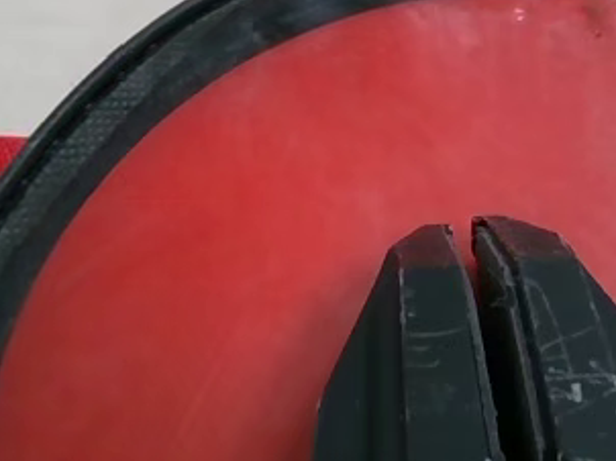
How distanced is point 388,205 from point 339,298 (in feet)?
0.054

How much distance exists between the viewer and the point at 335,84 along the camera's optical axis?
12.6cm

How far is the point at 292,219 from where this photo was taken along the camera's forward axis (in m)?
0.114

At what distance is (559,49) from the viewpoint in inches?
5.16

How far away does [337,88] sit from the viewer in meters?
0.126

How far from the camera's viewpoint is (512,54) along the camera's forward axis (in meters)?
0.130

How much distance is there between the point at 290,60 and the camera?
12.9 cm

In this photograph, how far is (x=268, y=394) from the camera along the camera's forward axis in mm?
100

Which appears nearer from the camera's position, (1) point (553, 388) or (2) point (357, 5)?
(1) point (553, 388)

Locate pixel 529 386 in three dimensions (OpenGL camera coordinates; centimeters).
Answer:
(1.8, -1.3, -6.7)

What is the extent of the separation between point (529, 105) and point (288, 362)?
2.23 inches

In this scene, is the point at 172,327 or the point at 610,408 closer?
the point at 610,408

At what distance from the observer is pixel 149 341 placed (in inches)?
4.09

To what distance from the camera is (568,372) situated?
0.218 ft

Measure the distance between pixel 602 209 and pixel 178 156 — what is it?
6.2 cm

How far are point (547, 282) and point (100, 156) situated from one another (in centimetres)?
6.9

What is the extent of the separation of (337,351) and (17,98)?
85mm

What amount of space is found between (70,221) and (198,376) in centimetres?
2.9

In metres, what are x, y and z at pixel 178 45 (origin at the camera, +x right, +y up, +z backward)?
(-0.021, 0.030, -0.129)

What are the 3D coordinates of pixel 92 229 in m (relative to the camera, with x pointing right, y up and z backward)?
(-0.029, 0.000, -0.112)
